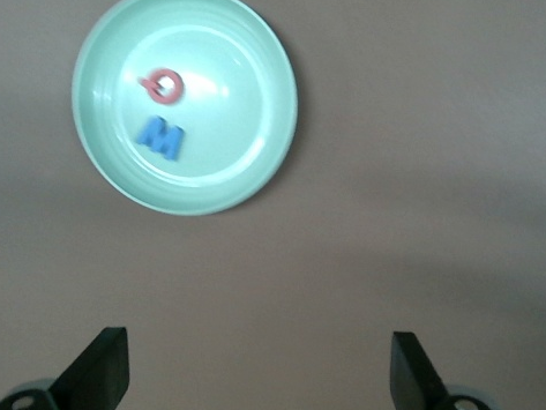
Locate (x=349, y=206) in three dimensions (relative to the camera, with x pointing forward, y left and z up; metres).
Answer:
(0.420, -0.072, -0.001)

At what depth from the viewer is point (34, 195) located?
1.469 ft

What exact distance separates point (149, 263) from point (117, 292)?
0.152 feet

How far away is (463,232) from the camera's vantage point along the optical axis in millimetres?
414

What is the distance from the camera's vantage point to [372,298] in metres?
0.434

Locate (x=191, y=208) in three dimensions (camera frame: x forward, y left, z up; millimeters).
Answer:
(412, 74, -3)

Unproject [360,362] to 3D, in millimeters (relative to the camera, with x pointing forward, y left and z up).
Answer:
(447, -87, -155)

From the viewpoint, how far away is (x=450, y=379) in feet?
1.448

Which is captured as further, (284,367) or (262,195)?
(284,367)

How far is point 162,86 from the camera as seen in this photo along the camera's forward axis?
1.342 ft

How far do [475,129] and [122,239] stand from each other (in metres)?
0.350

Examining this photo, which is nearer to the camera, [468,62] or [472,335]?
[468,62]

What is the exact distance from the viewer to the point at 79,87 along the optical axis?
1.305 ft

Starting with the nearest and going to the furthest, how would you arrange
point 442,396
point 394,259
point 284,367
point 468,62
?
point 442,396 → point 468,62 → point 394,259 → point 284,367

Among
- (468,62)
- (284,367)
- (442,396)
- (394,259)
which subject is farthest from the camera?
(284,367)

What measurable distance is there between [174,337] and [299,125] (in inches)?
9.69

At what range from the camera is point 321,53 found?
397mm

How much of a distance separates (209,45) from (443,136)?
228 mm

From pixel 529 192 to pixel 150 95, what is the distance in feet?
1.178

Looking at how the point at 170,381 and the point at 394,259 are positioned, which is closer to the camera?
the point at 394,259

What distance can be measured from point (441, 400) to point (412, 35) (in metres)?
0.349

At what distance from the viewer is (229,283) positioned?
44.5cm

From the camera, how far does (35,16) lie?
16.38 inches
